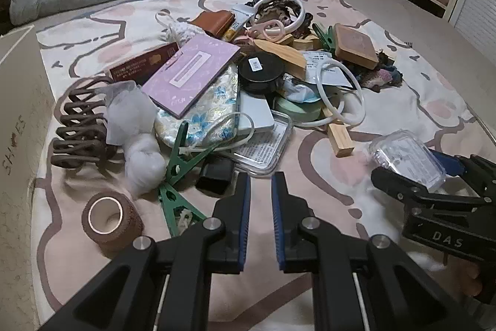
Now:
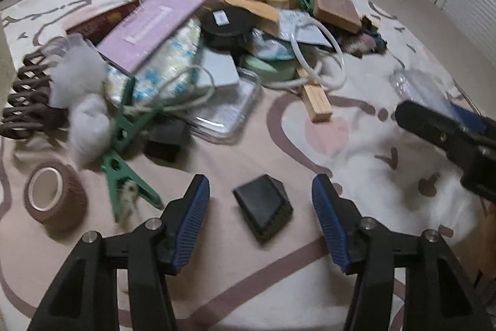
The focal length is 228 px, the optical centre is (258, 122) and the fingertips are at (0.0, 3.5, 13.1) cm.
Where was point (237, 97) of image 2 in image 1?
[273, 136]
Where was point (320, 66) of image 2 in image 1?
[343, 105]
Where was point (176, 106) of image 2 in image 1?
[222, 147]
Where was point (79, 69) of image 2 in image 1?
[133, 112]
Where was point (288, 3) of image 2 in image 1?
[312, 44]
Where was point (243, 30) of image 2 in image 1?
[275, 76]
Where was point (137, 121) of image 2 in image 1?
[190, 160]
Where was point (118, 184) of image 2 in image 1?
[175, 213]
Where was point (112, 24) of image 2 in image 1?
[153, 66]
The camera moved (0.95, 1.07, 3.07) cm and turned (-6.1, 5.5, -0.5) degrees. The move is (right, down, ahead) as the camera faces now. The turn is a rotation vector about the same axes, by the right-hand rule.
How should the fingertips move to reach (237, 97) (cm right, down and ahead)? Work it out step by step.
In image 1: (273, 136)
Lens distortion: small
With the camera's turn undone = (273, 136) rotated by (6.1, -5.5, 0.5) degrees = (251, 112)
Shift in y = 112 - 97 = 15 px
Pixels from centre = 112 - 122 = -10 px
Depth = (focal length * move down - pixels from centre * move ahead) / shift = (228 * 1.07 - (-10) * 3.07) / 15 = (243.96 - (-30.7)) / 15 = 274.66 / 15 = 18.3 cm
Right of the camera = (x - centre x) * depth / focal length = (237 - 258) * 18.3 / 228 = -1.7 cm
Down from the camera = (y - centre y) * depth / focal length = (97 - 122) * 18.3 / 228 = -2.0 cm
From the fingertips = (right, down, depth) - fingertips = (-1.7, -2.0, 18.3) - (0.0, 3.5, 13.1) = (-1.7, -5.5, 5.2) cm
Between the fingers? no
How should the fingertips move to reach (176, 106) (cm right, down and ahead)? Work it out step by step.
In image 1: (222, 147)
Lens distortion: too large to triangulate
Depth ≈ 14.3 cm
Right of the camera ≈ -5.4 cm
Down from the camera ≈ -1.0 cm
From the fingertips = (right, down, depth) - fingertips = (-5.4, -1.0, 14.3) - (0.0, 3.5, 13.1) = (-5.4, -4.5, 1.2) cm
Between the fingers? no
